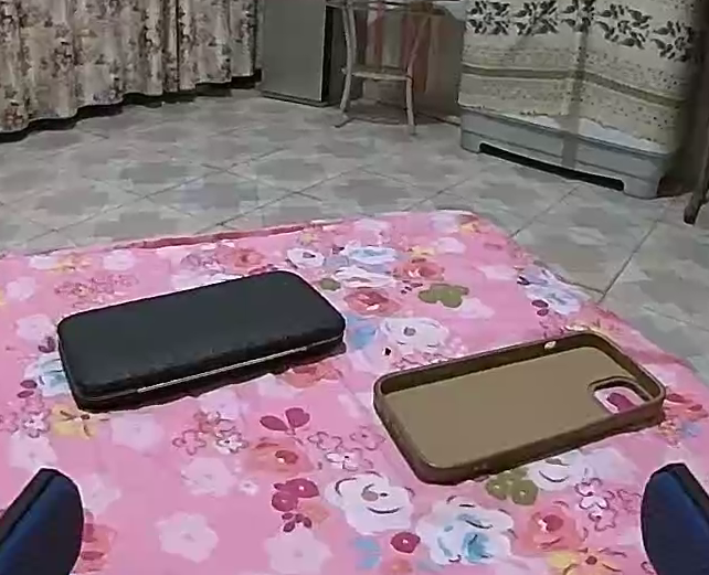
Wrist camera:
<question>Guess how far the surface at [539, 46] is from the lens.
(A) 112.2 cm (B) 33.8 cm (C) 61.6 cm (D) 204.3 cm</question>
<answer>(D) 204.3 cm</answer>
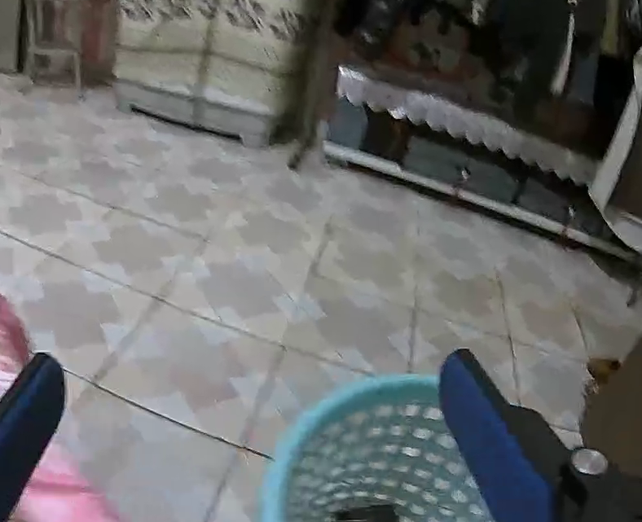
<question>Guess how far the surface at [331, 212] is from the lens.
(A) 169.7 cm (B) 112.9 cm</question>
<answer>(A) 169.7 cm</answer>
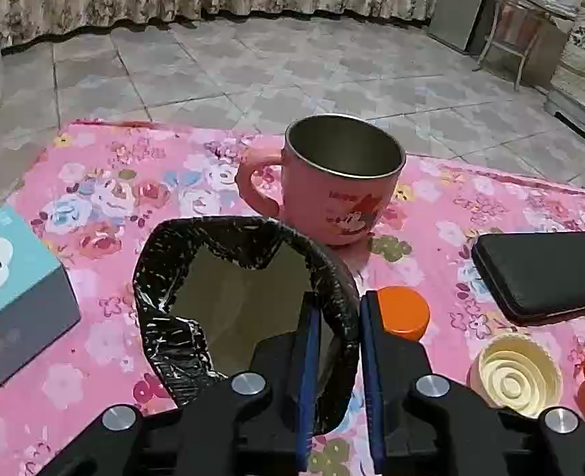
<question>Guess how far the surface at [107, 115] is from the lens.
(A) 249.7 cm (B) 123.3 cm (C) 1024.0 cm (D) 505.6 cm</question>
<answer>(B) 123.3 cm</answer>
